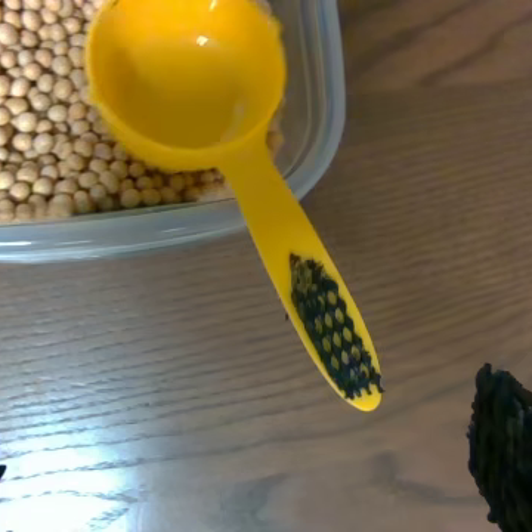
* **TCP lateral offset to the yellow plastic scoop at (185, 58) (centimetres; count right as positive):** -1.1
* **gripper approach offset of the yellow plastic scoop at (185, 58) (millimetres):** 111
